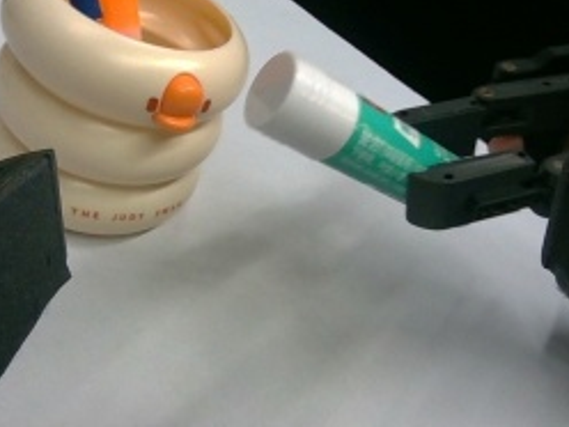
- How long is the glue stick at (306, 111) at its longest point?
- About 5.9cm
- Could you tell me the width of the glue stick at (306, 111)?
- About 2.3cm
